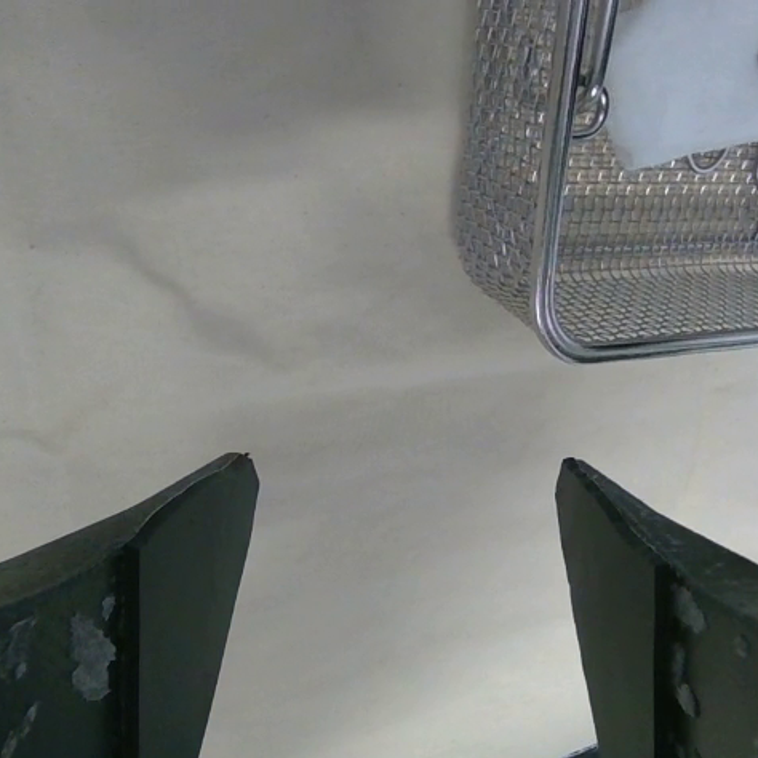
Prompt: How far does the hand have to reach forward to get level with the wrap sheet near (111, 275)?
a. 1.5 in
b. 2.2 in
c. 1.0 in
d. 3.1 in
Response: d

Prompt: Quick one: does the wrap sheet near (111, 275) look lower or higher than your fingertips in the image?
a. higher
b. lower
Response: a

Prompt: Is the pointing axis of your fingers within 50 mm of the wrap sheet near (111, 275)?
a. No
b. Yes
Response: a

